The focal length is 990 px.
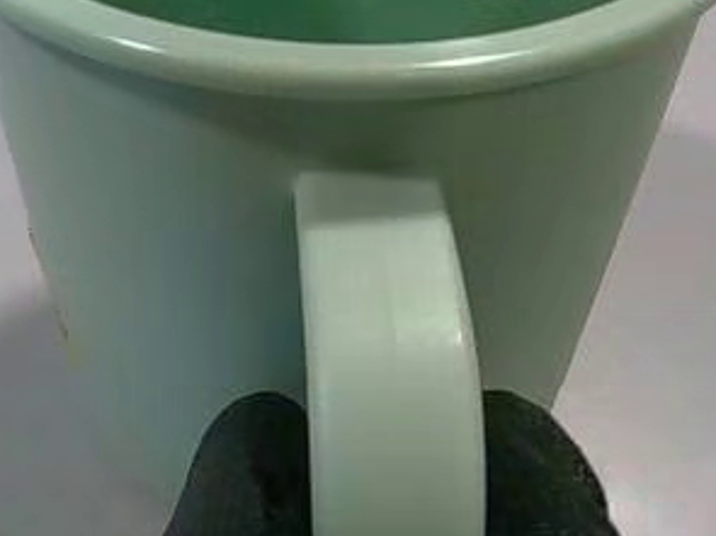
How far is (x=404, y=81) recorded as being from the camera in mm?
72

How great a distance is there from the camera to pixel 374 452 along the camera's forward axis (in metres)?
0.064

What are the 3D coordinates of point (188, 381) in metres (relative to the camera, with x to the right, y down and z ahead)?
(-0.018, 0.012, 0.101)

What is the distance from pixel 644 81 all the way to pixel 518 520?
0.137 ft

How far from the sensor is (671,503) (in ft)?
0.492

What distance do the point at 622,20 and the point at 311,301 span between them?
3.4cm

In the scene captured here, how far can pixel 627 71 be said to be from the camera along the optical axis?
0.271 feet

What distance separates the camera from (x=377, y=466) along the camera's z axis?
63 mm

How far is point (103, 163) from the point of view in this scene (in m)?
0.083

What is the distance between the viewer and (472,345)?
0.223 ft

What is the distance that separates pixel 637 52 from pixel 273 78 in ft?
0.100

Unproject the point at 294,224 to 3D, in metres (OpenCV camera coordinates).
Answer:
(-0.005, -0.004, 0.082)

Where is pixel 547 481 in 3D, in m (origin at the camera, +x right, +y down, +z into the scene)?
(0.013, 0.015, 0.067)

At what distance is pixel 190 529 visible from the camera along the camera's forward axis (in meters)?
0.063

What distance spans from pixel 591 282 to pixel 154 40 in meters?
0.067

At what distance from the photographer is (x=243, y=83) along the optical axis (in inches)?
2.82
